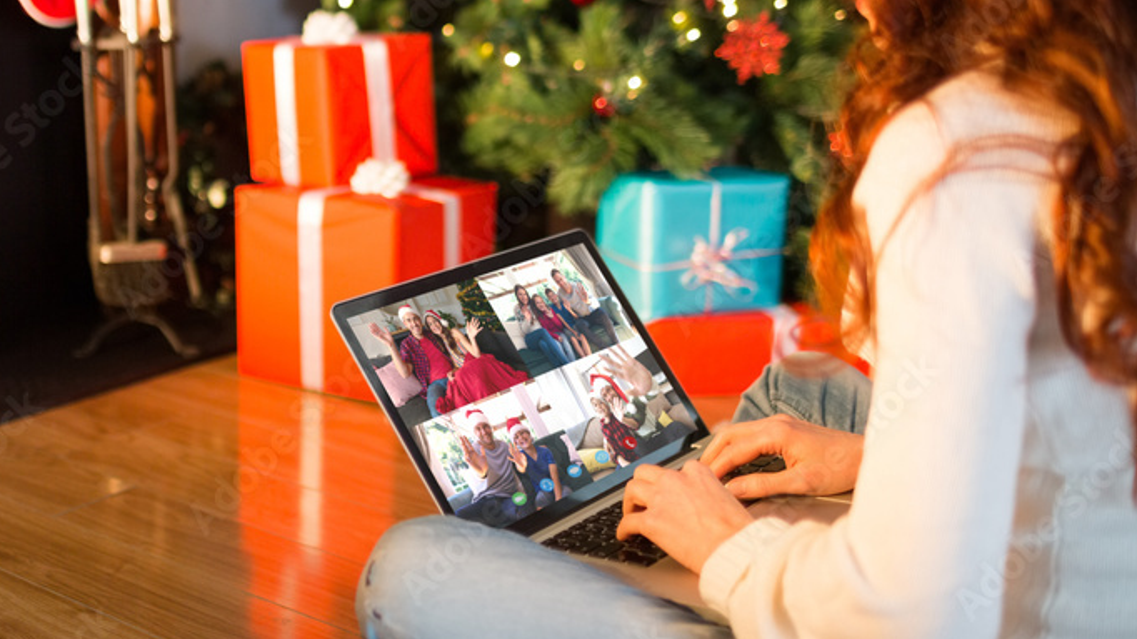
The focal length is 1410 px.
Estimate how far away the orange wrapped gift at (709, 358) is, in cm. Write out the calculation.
Endpoints: (646, 328), (773, 320)
Physical span: about 25.0 cm
Span in pixels = sqrt((773 - 646)^2 + (328 - 320)^2) = 127 px
Distance from the camera = focal length * physical span / span in pixels = 1410 * 25.0 / 127 = 277.6 cm
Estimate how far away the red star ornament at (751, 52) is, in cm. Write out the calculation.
Endpoints: (716, 49), (784, 48)
Physical span: about 13.0 cm
Span in pixels = sqrt((784 - 716)^2 + (49 - 48)^2) = 68 px
Distance from the camera = focal length * physical span / span in pixels = 1410 * 13.0 / 68 = 269.6 cm
